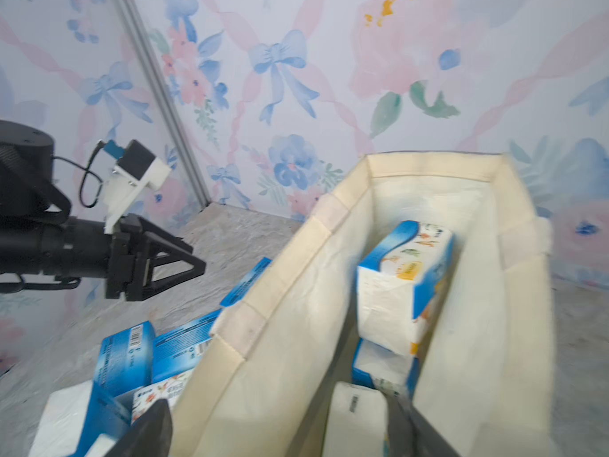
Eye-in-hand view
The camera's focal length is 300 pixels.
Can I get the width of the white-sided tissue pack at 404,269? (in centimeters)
8

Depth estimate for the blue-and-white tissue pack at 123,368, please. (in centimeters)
49

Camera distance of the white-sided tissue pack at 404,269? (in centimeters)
30

